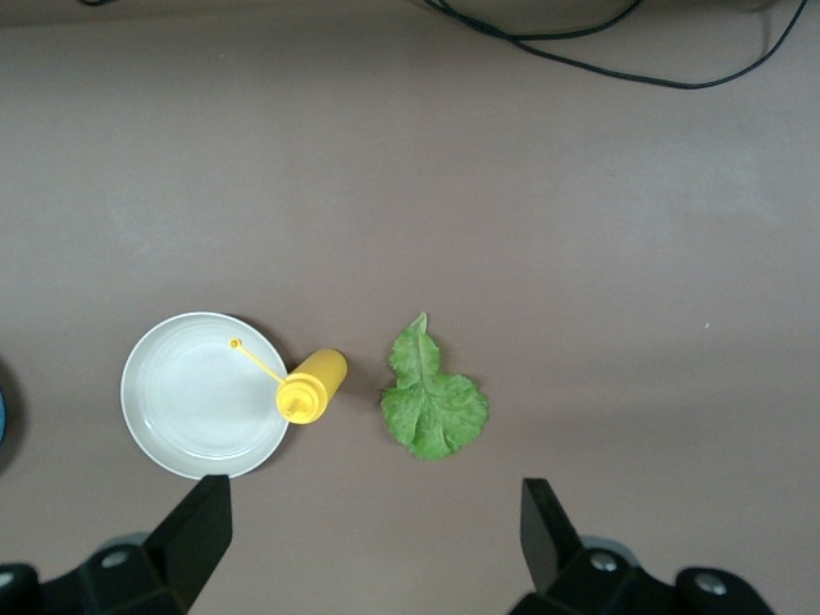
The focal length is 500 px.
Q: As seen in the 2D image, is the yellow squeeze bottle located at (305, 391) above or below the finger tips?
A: above
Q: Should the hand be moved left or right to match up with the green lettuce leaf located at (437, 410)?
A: right
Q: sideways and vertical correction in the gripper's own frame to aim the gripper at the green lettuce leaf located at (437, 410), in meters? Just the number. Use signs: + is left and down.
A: [-0.043, 0.105]
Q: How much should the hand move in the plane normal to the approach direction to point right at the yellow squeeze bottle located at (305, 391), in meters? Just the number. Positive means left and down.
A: [0.081, 0.044]
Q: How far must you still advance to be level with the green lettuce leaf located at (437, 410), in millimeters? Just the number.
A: 404
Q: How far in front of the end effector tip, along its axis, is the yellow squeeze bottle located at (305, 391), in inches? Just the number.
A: 10.7
